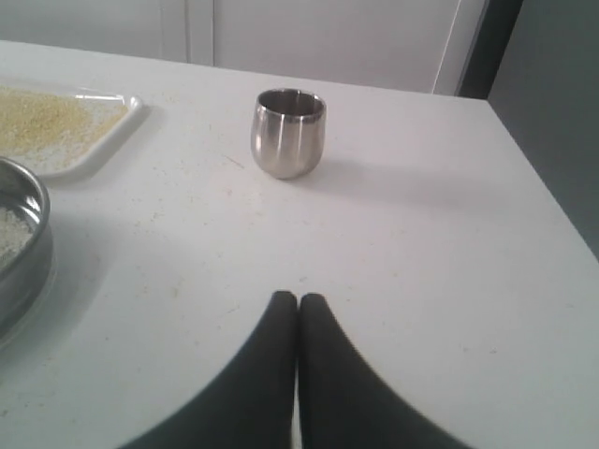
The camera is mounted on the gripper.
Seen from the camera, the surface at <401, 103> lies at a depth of 667 mm.
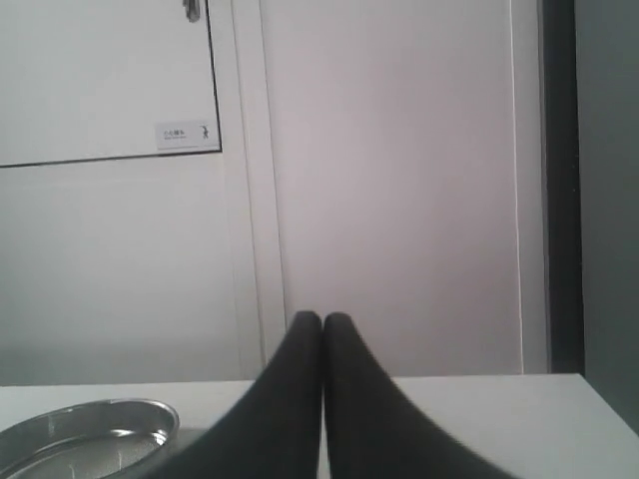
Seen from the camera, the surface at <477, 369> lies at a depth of 1165 mm.
